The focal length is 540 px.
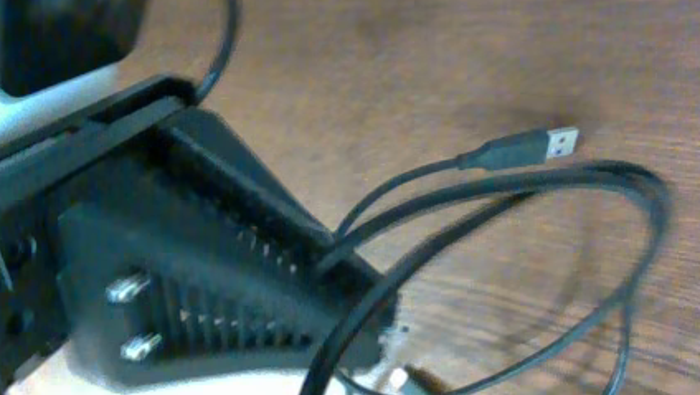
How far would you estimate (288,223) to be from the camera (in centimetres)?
13.0

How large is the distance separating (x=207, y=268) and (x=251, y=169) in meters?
0.034

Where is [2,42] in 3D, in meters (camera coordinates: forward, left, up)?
(0.098, 0.066, 0.030)

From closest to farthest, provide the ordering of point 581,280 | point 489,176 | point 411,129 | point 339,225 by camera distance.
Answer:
1. point 581,280
2. point 489,176
3. point 411,129
4. point 339,225

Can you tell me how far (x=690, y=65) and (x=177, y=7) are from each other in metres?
0.320

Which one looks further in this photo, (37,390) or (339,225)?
(37,390)

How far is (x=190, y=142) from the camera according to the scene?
0.137m

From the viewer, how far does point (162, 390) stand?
37.9 centimetres

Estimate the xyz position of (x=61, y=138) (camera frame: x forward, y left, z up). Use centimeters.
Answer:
(12.4, 6.9, 1.4)

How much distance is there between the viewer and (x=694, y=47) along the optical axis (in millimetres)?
219

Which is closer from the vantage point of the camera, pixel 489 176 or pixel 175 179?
pixel 175 179

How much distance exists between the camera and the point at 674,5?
22.3 centimetres

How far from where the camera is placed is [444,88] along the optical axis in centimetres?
27.3

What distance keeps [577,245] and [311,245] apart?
0.498 feet

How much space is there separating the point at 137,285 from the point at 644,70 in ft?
0.688

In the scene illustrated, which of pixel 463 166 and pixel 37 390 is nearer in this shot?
pixel 463 166

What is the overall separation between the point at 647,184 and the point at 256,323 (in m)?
0.176

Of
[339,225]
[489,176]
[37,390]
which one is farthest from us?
[37,390]

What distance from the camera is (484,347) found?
254mm

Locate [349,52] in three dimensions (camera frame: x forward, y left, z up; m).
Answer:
(0.305, 0.001, 0.081)

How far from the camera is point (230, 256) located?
0.117m

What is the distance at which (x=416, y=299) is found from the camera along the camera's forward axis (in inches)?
10.80

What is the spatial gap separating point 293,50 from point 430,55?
3.57 inches
